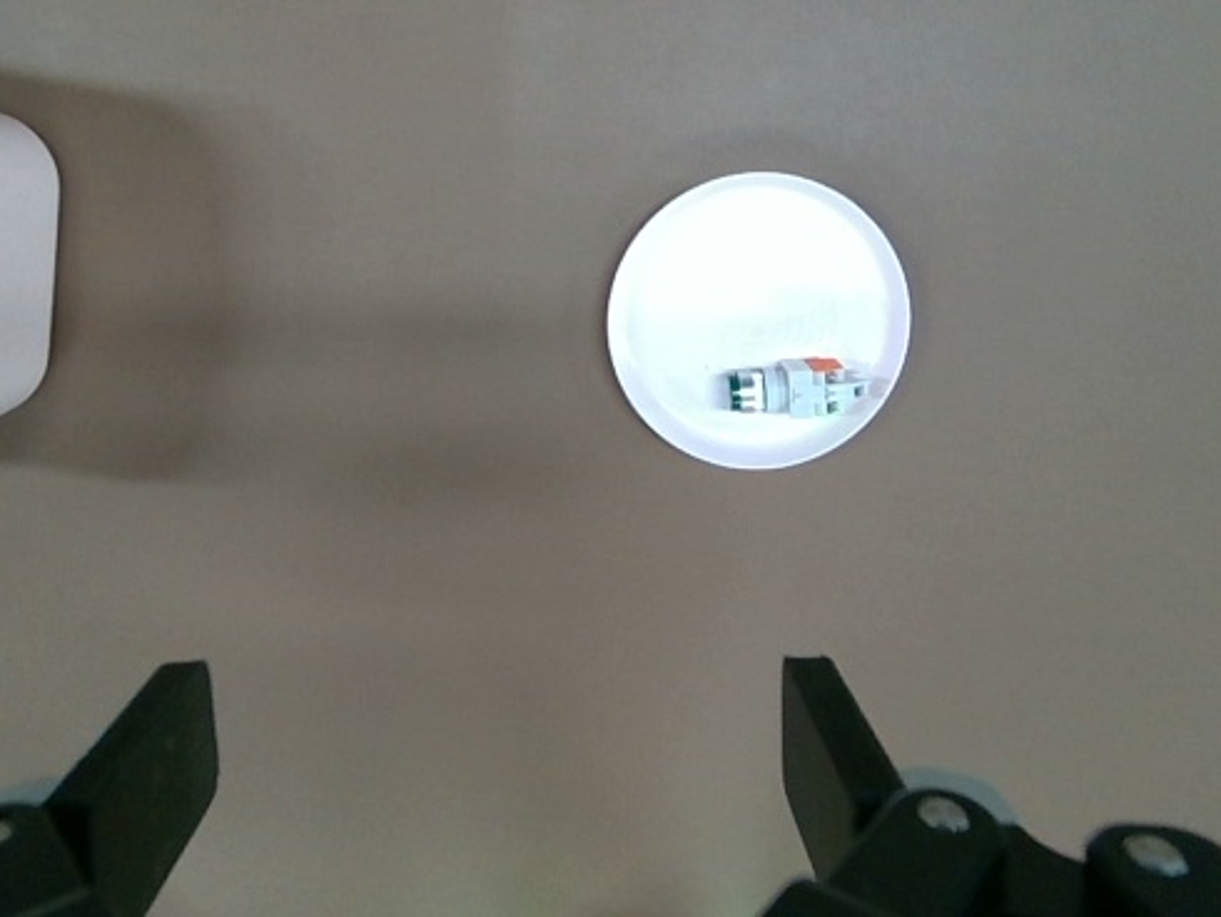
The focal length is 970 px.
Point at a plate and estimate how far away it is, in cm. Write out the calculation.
Pixel: (758, 270)
Edge pixels: (609, 321), (908, 321)
Size in pixels = 908 - 609 = 299 px
Real size ≈ 18.5 cm
Depth = focal length × real size / size in pixels = 970 × 18.5 / 299 = 60.0 cm
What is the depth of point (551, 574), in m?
0.642
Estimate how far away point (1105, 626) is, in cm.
62.5
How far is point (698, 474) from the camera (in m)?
0.626
